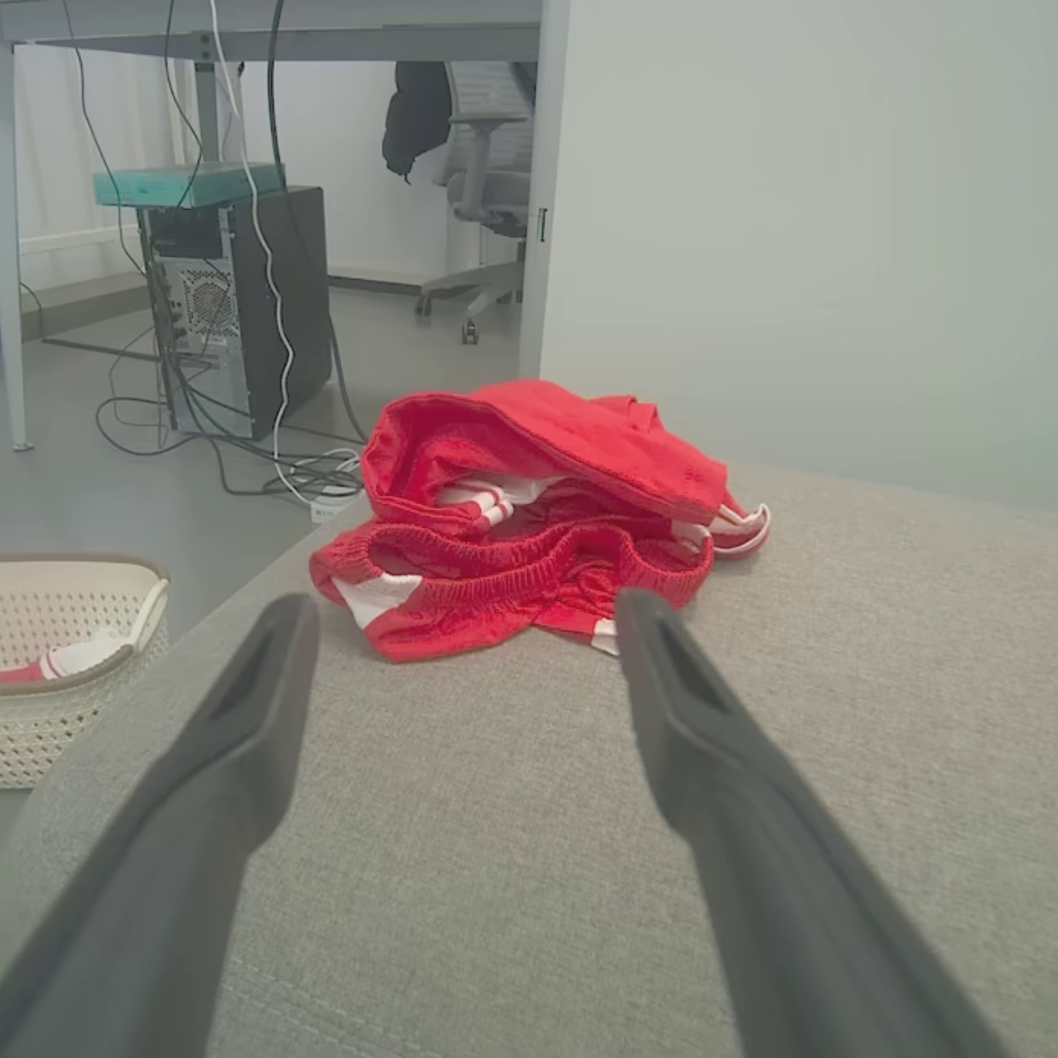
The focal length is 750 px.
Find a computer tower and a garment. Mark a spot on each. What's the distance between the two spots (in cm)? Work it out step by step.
Computer tower: pixel (218, 341), depth ≈ 150.3 cm
Garment: pixel (550, 506), depth ≈ 37.9 cm
Difference across the image ≈ 69.9 cm
Depth difference = 150.3 - 37.9 = 112.4 cm
Straight-line distance = √(difference across the image² + depth difference²) = √(69.9² + 112.4²) = 132.4 cm
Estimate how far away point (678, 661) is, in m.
0.091
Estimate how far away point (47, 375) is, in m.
2.025
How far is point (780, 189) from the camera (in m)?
0.752
